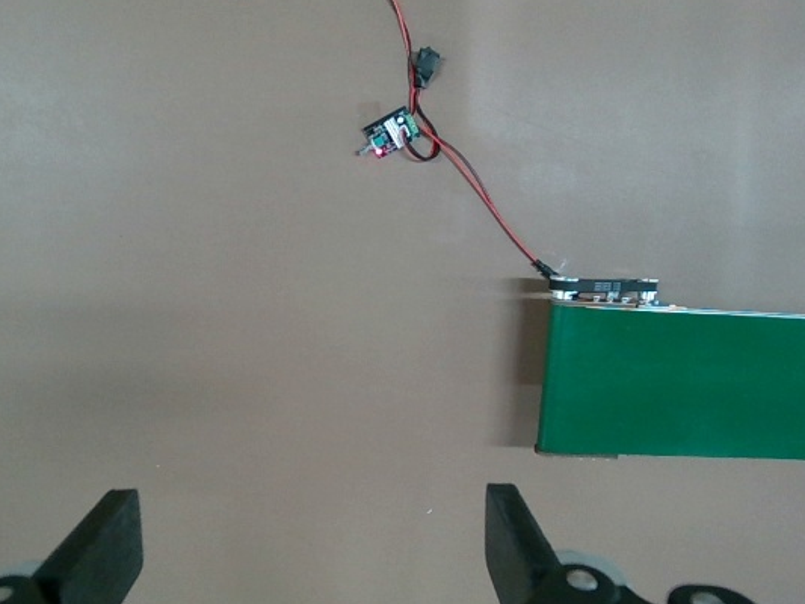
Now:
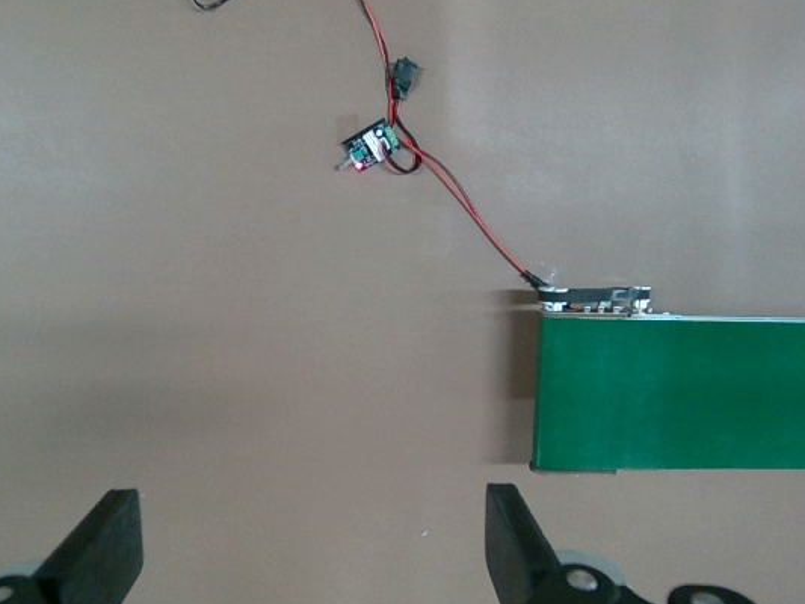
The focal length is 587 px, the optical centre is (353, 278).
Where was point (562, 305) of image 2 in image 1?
[572, 294]
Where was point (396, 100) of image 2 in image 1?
[417, 88]
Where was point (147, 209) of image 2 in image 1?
[170, 187]
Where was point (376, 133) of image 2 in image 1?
[397, 120]
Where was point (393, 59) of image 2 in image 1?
[416, 48]
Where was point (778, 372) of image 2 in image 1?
[778, 365]
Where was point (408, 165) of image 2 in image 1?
[427, 152]
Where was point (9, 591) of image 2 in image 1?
on the gripper
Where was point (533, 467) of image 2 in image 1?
[538, 450]
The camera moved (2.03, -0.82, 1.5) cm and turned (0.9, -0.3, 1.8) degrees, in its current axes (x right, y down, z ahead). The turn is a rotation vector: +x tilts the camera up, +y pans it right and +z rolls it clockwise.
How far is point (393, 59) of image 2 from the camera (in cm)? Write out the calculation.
Match in image 1: (416, 48)
Lens distortion: small
Corrected for the turn = (416, 48) rotated by (-0.9, 0.3, -1.8) degrees = (412, 57)
Shift in x = 412 - 393 = 19 px
Pixels from centre = 412 - 353 = 59 px
Depth = (focal length * move right - pixels from centre * move ahead) / shift = (587 * 2.03 - 59 * 1.5) / 19 = (1191.61 - 88.5) / 19 = 1103.11 / 19 = 58.1 cm
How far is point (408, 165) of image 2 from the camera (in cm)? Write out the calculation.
Match in image 1: (427, 152)
Lens distortion: small
Corrected for the turn = (427, 152) rotated by (-0.9, 0.3, -1.8) degrees = (426, 159)
Shift in x = 426 - 408 = 18 px
Pixels from centre = 426 - 353 = 73 px
Depth = (focal length * move right - pixels from centre * move ahead) / shift = (587 * 2.03 - 73 * 1.5) / 18 = (1191.61 - 109.5) / 18 = 1082.11 / 18 = 60.1 cm
